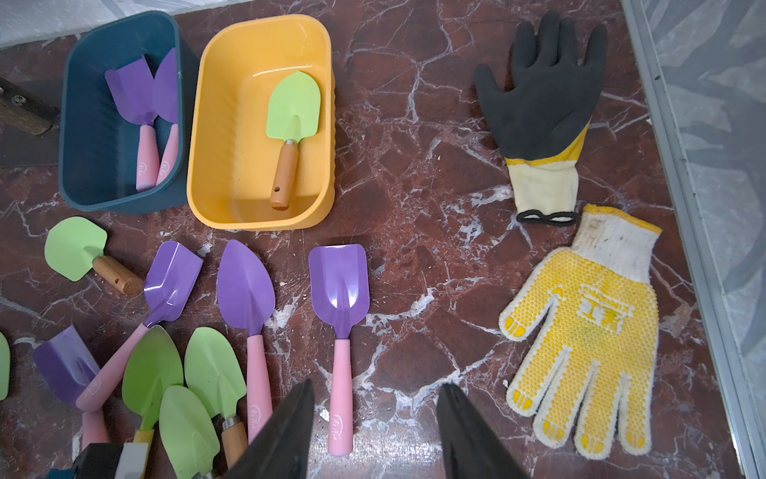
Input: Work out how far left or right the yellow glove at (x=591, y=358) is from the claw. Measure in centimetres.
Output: right by 22.2
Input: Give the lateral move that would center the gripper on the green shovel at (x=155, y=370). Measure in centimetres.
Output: left by 27.0
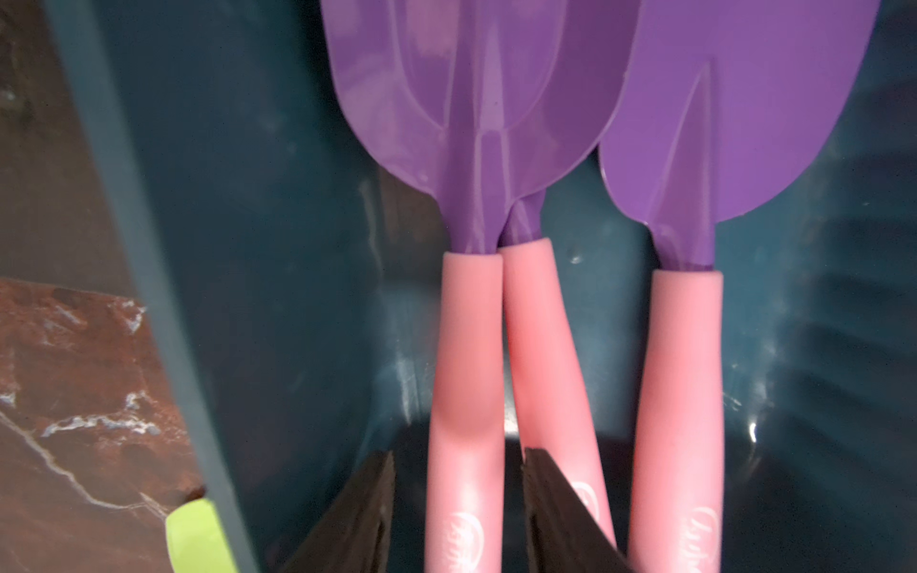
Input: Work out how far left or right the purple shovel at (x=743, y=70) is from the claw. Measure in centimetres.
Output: right by 7.1
